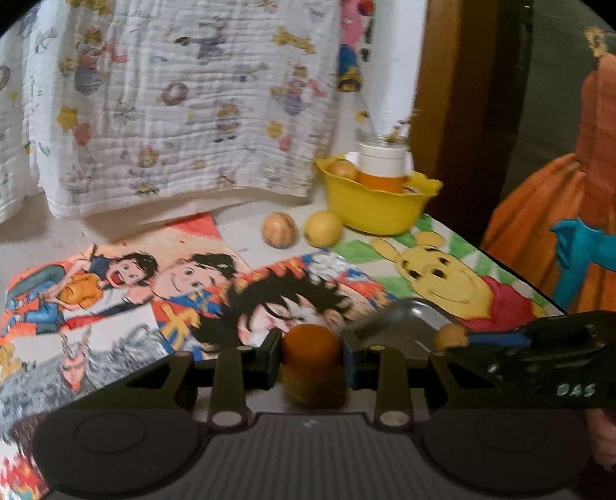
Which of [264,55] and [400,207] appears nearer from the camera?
[264,55]

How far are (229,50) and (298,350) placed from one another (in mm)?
386

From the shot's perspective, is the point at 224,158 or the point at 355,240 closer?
the point at 224,158

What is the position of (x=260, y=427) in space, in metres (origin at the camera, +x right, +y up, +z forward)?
(-0.011, -0.036, 0.056)

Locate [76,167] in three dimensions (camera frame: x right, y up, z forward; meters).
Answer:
(-0.265, 0.112, 0.226)

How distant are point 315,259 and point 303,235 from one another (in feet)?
0.22

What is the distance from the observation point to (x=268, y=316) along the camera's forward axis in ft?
1.00

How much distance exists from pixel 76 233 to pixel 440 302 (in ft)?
1.74

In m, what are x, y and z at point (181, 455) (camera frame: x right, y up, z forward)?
(-0.026, -0.038, 0.043)

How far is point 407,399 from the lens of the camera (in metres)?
0.07

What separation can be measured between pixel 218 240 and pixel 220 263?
0.06m

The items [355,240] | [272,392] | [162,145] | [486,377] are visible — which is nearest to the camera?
[486,377]

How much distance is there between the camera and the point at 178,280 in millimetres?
338

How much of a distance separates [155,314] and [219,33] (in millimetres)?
369

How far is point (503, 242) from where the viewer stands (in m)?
0.62

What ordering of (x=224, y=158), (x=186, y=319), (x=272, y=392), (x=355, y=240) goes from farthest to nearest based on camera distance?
(x=355, y=240)
(x=224, y=158)
(x=186, y=319)
(x=272, y=392)

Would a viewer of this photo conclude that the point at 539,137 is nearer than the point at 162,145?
No

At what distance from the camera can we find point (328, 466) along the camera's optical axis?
0.146ft

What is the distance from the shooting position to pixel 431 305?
31.4cm

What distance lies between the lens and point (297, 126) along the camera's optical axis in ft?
1.36

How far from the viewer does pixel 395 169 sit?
1.391ft

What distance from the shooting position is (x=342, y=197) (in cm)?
44.3

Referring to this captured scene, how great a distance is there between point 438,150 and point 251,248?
40.0 cm
